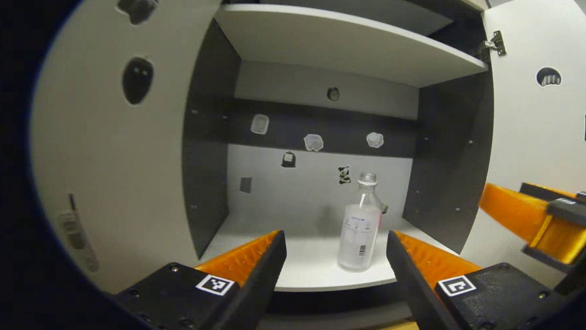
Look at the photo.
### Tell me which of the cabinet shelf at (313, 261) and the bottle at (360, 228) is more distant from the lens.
The cabinet shelf is the more distant one.

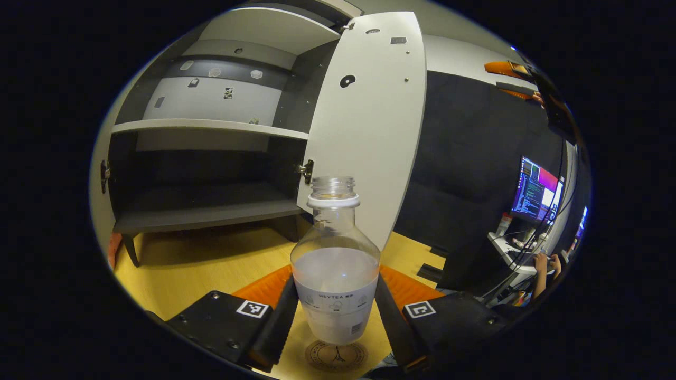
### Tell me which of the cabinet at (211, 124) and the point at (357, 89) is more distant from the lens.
The point at (357, 89) is the more distant one.

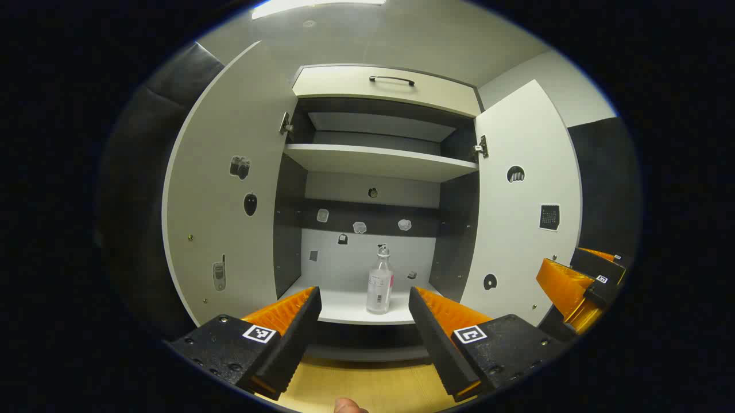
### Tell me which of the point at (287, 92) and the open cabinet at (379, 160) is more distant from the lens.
The open cabinet at (379, 160) is the more distant one.

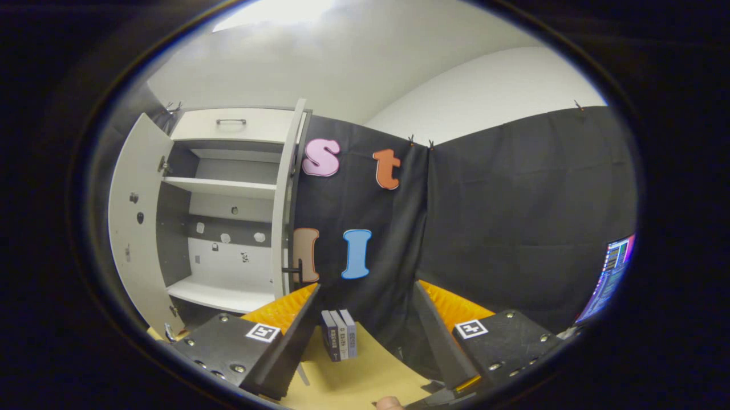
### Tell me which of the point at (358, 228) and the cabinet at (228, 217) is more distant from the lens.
The point at (358, 228) is the more distant one.

